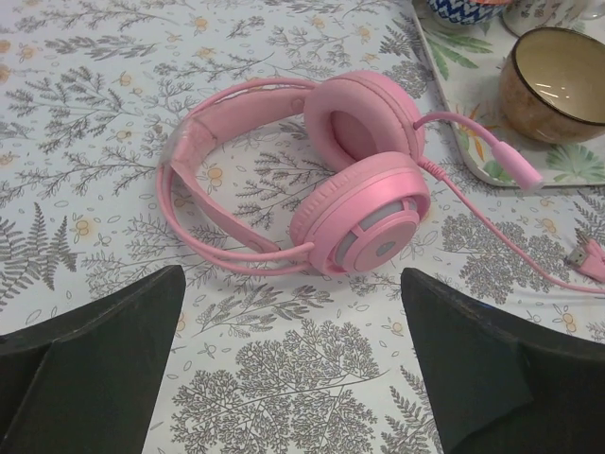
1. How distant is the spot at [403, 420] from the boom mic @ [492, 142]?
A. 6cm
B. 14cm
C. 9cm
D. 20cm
D
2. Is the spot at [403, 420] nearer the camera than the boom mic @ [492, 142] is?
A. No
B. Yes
A
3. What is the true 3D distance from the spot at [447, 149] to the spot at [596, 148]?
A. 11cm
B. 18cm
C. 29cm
B
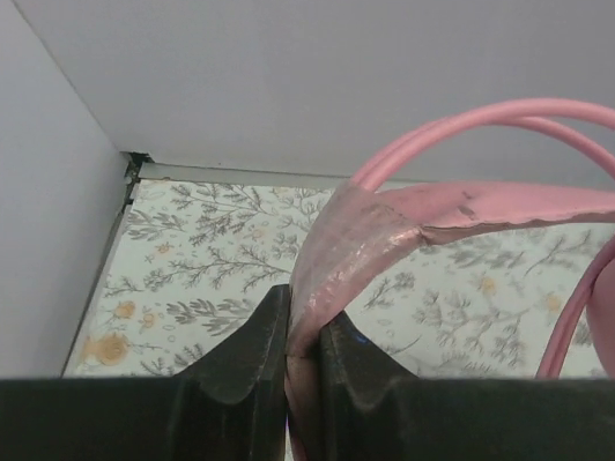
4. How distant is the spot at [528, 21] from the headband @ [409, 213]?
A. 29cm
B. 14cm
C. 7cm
A
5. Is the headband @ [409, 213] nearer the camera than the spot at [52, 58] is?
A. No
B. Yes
B
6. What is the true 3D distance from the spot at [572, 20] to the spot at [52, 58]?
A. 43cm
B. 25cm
A
